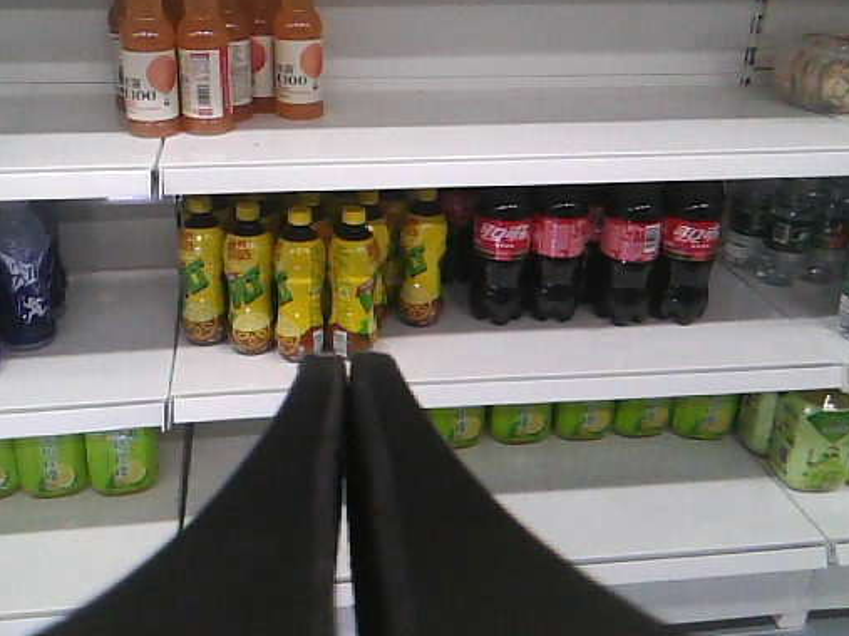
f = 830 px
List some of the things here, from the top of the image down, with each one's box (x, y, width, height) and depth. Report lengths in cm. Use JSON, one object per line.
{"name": "cola bottle", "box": [651, 181, 74, 144], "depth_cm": 116.2}
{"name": "cola bottle", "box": [596, 184, 67, 142], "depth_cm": 112.9}
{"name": "cola bottle", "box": [469, 187, 62, 138], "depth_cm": 112.7}
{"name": "green snack bag", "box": [671, 395, 67, 45], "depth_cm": 132.3}
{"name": "green snack bag", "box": [613, 398, 57, 39], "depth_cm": 132.8}
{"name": "green snack bag", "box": [554, 400, 61, 40], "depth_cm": 131.7}
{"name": "green snack bag", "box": [489, 403, 64, 42], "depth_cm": 130.2}
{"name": "green snack bag", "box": [85, 428, 74, 67], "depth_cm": 119.8}
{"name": "green snack bag", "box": [15, 435, 74, 64], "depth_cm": 119.7}

